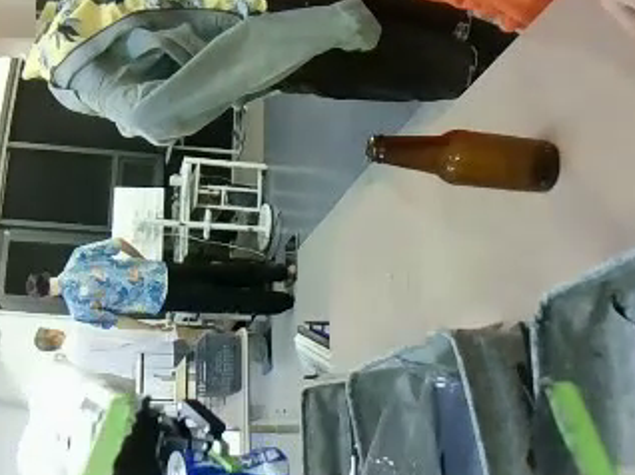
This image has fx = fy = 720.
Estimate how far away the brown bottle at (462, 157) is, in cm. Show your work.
True size ≈ 5.1 cm
Edge pixels: (459, 184), (465, 131)
Apparent size = √((465 - 459)² + (184 - 131)²) = 53 px
Depth = focal length × true size / apparent size = 720 × 5.1 / 53 = 69.3 cm
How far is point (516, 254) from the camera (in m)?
0.751
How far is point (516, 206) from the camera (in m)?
0.757
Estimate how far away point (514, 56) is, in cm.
77.8
